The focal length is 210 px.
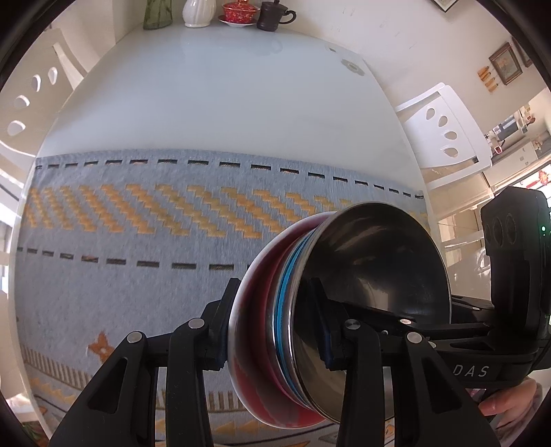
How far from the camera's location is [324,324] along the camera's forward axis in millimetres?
79

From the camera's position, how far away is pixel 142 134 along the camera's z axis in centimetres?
23.0

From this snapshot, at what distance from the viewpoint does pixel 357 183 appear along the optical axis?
0.307m

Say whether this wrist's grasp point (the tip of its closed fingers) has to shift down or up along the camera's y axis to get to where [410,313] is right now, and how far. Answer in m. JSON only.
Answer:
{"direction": "down", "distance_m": 0.026}

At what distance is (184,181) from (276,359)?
21.8 cm

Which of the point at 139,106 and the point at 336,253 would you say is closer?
the point at 336,253

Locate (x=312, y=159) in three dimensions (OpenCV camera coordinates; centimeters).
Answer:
(5.8, -10.3, 29.5)

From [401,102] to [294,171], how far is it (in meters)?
0.737

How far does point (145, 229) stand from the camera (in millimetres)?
202

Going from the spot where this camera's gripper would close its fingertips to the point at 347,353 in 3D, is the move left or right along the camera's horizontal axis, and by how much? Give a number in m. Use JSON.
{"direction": "right", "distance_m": 0.027}

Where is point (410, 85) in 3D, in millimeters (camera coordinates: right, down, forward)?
(559, -589, 573)

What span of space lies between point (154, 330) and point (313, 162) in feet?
0.967

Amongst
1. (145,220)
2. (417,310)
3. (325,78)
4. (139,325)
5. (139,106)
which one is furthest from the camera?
(325,78)

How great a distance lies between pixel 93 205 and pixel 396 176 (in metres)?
0.493

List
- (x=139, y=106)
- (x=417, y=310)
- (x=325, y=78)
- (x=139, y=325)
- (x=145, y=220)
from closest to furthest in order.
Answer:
(x=417, y=310), (x=139, y=325), (x=145, y=220), (x=139, y=106), (x=325, y=78)

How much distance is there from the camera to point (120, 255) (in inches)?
7.28

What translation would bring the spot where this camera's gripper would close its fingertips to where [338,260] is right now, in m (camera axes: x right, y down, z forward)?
(0.044, -0.014, 0.007)

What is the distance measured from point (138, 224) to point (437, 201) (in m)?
0.759

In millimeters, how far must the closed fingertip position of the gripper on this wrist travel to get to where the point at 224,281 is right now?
99

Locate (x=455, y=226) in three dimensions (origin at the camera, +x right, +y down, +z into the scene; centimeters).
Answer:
(58.2, -1.1, 49.1)

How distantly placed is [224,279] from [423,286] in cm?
18.4

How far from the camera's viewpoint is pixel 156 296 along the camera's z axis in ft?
0.613

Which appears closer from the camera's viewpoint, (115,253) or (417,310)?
(417,310)

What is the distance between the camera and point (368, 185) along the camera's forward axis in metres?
0.314

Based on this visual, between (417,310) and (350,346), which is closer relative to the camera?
(350,346)

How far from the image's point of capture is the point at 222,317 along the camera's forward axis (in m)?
0.083

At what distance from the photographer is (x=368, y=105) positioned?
0.410 m
